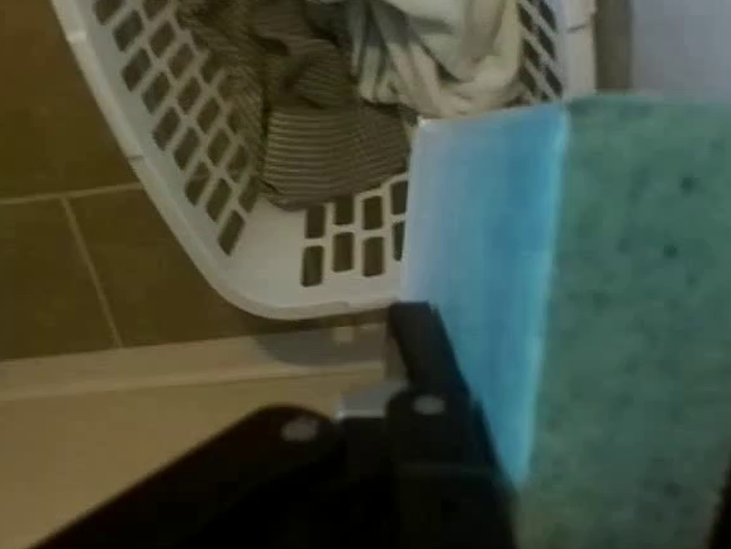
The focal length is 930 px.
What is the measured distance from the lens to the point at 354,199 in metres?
1.090

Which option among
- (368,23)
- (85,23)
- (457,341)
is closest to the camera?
(457,341)

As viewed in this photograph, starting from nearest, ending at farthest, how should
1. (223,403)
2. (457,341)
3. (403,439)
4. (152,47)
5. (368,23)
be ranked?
(403,439), (457,341), (152,47), (368,23), (223,403)

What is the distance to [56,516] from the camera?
3.484 ft

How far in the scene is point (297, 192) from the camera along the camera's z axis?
1054 millimetres

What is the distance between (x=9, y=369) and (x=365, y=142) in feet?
2.015

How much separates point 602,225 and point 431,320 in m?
0.071

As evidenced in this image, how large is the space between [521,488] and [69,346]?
1242mm

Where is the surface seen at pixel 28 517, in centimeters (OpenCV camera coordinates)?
(-39.8, 28.8, 106.5)

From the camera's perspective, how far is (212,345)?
1265 millimetres

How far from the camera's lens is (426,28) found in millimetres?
957

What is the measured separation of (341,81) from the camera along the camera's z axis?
1.063 meters

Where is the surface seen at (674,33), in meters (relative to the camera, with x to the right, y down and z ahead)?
(0.208, -0.164, 0.656)

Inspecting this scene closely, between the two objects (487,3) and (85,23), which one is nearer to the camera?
(85,23)

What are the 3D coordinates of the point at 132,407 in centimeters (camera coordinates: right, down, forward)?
(-30.7, 17.5, 119.8)

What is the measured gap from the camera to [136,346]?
1268mm

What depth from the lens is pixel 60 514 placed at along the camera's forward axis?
106.5cm

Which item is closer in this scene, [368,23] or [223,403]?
[368,23]

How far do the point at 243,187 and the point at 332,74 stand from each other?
0.541 ft

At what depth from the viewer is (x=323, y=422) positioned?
0.126 meters

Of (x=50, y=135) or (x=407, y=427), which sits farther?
(x=50, y=135)

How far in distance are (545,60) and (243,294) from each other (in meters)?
0.374

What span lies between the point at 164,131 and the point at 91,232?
319mm
